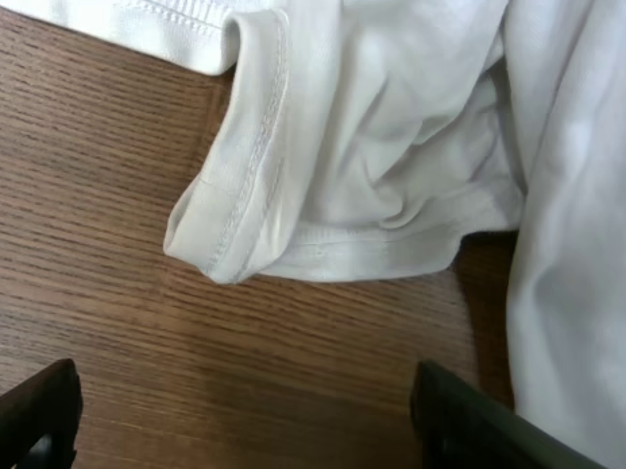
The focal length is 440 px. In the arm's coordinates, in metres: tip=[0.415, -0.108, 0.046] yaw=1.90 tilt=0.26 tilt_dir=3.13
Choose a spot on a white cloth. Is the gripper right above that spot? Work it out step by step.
White cloth: pixel (364, 165)
Spot straight below the gripper: (233, 289)
Error right in the picture ≈ 0.043 m
Error up in the picture ≈ 0.043 m
Picture right, in the arm's axes = (cos(yaw), sin(yaw)) = (cos(1.90), sin(1.90)) = (-0.323, 0.946)
Picture up, in the arm's axes = (-sin(yaw), cos(yaw)) = (-0.946, -0.323)
Move = error right · picture right + error up · picture up = 0.043 · (-0.323, 0.946) + 0.043 · (-0.946, -0.323) = (-0.055, 0.027) m
New position = tip + move = (0.415, -0.108) + (-0.055, 0.027) = (0.360, -0.081) m
Distance to move = √((-0.055)² + 0.027²) = 0.061 m
Lined up (within 0.02 m)? 0.061 ≥ 0.02, so no
